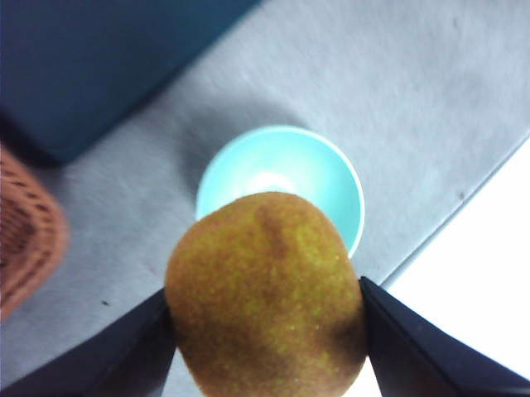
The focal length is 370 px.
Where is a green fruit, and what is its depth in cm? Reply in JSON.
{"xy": [263, 297], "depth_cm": 9.5}
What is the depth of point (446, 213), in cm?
34.5
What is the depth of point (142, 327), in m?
0.092
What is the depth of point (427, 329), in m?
0.088
